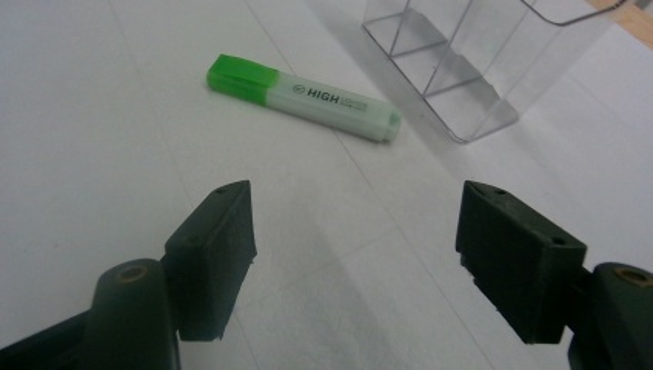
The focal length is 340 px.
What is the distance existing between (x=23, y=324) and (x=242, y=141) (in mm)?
128

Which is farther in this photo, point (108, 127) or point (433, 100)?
point (433, 100)

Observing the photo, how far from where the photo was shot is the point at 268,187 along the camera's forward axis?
185 millimetres

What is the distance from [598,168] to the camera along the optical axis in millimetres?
221

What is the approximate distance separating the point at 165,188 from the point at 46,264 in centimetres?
6.0

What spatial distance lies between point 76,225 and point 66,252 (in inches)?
0.52

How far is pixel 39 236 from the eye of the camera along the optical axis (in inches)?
6.21

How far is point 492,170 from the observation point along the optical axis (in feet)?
0.687

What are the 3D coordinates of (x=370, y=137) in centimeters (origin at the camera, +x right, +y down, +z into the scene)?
(2.7, -2.8, 20.5)

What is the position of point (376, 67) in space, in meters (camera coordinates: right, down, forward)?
(0.036, -0.084, 0.241)

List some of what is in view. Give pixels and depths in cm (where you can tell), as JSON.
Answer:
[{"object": "highlighter", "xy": [304, 96], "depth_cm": 20.2}, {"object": "clear holder", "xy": [470, 70]}]

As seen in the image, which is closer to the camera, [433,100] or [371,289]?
[371,289]

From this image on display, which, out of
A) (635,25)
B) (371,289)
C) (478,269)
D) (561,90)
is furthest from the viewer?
(635,25)

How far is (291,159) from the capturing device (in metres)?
0.195

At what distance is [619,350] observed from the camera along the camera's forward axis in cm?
5.2

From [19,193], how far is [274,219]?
5.03 inches

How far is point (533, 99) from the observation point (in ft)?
0.689

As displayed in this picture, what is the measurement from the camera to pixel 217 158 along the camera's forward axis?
0.189 metres
